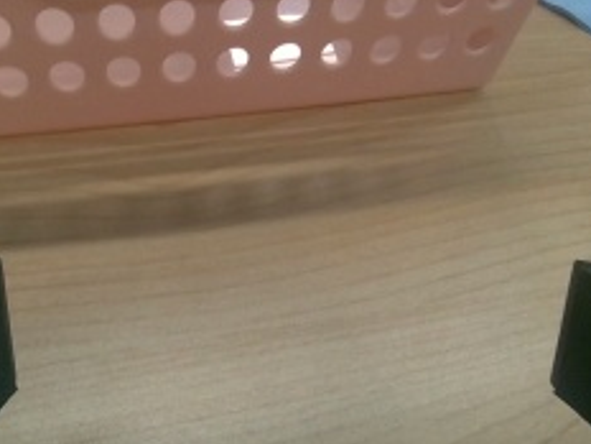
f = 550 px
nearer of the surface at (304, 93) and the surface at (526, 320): The surface at (526, 320)
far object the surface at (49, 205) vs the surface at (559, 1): The surface at (559, 1)
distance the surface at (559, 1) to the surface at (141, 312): 20.5 cm
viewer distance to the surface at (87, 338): 12.5 cm
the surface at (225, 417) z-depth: 11.9 cm
